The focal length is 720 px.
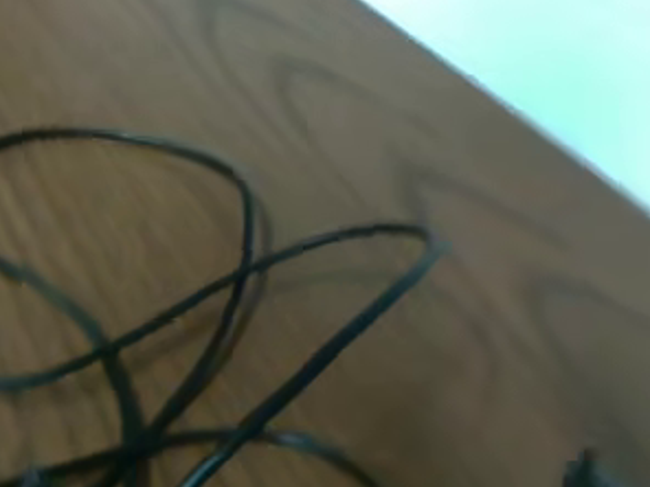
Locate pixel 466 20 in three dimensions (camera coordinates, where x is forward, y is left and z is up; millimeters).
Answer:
(455, -88, 138)

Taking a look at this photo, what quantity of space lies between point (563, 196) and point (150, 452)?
26.0 centimetres

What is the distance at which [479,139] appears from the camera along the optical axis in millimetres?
421

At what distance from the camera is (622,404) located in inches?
11.99

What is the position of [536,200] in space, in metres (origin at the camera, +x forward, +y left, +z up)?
(0.390, -0.114, 0.022)

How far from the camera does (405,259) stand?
1.135ft

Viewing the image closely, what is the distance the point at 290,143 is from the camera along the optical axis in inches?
15.49

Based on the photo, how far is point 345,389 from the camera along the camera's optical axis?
11.41 inches

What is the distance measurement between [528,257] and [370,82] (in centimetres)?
15.5

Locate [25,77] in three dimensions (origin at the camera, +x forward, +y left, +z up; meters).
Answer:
(0.400, 0.169, 0.093)

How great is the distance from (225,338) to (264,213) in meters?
0.079

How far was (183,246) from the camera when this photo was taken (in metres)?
0.331

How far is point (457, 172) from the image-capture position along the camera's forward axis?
0.397 m

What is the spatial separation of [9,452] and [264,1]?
351 mm

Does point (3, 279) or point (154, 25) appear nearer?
point (3, 279)

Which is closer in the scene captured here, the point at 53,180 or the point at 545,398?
the point at 545,398

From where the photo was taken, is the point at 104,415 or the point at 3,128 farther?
the point at 3,128

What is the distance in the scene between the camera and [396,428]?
0.280m

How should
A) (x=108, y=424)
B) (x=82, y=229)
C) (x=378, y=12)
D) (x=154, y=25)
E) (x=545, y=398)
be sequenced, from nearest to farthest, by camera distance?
(x=108, y=424), (x=545, y=398), (x=82, y=229), (x=154, y=25), (x=378, y=12)

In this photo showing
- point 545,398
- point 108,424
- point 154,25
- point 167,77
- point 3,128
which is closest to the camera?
point 108,424

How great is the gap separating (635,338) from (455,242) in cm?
9.4

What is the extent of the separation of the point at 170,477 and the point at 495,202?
22.3 cm

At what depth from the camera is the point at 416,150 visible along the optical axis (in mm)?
406
